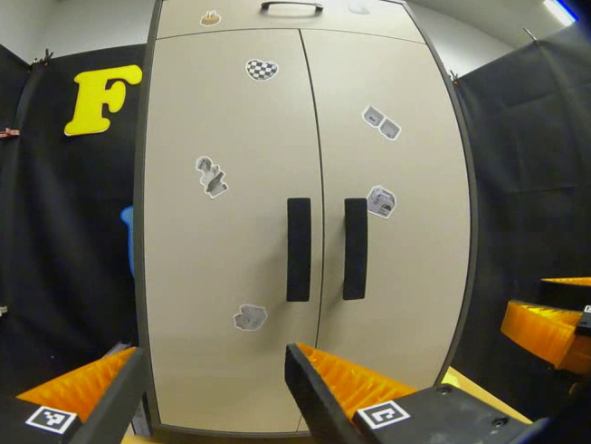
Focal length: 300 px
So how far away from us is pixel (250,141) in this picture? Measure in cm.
roughly 12.3 cm
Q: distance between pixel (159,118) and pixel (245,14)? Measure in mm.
roughly 89 mm
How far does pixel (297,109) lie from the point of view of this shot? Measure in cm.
roughly 12.6 cm
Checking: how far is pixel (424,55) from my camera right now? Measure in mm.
roughly 139 mm
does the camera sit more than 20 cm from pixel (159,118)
no
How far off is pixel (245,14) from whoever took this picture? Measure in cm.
roughly 12.4 cm
